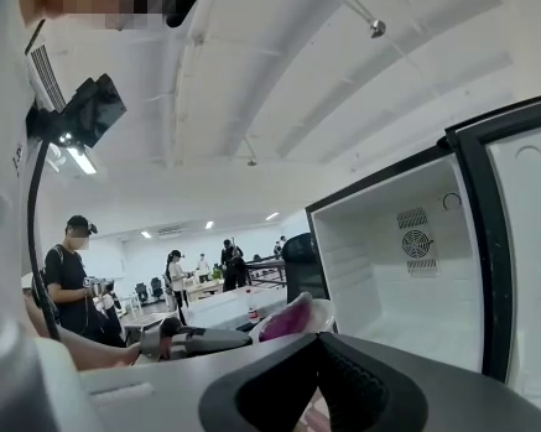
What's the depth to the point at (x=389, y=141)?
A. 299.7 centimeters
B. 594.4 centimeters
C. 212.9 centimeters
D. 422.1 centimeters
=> D
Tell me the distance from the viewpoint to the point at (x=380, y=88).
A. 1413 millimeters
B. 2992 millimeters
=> B
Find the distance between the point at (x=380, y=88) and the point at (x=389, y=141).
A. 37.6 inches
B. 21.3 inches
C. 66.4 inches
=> C
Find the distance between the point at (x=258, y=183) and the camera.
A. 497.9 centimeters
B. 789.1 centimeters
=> A
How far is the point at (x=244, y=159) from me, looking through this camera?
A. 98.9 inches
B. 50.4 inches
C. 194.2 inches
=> C
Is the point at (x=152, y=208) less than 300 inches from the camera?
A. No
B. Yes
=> B
